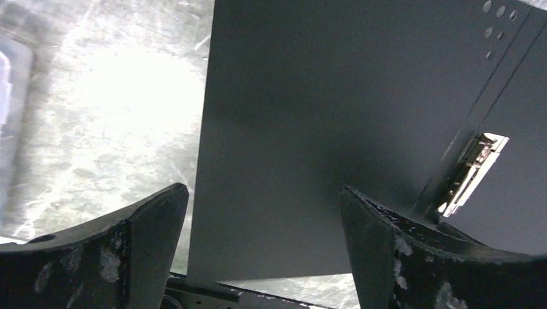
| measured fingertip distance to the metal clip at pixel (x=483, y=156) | 24.7 cm |
